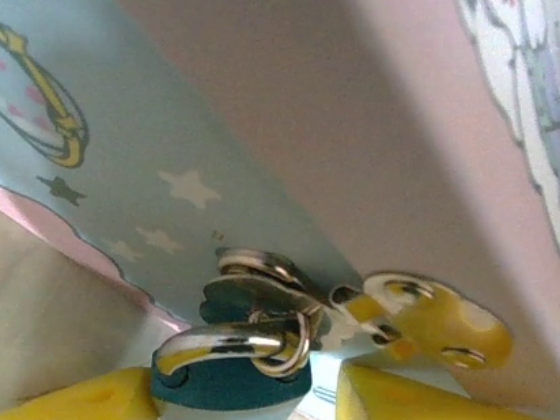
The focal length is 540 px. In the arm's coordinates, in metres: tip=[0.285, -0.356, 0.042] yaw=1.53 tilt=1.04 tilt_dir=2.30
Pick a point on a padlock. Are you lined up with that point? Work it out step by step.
Padlock: pixel (227, 378)
Spot straight below the gripper: (245, 393)
Offset right in the image ~ -0.011 m
Offset up in the image ~ 0.005 m
Image right, in the arm's axes = (cos(yaw), sin(yaw)) = (cos(1.53), sin(1.53)) = (0.041, 0.999)
Image up, in the arm's axes = (-sin(yaw), cos(yaw)) = (-0.999, 0.041)
Move = offset right * image right + offset up * image up = -0.011 * (0.041, 0.999) + 0.005 * (-0.999, 0.041) = (-0.005, -0.011) m
Target = tip + move = (0.285, -0.356) + (-0.005, -0.011) = (0.280, -0.367) m
Distance to move = sqrt((-0.005)**2 + (-0.011)**2) = 0.012 m
Lined up (within 0.02 m)? 0.012 < 0.02, so yes
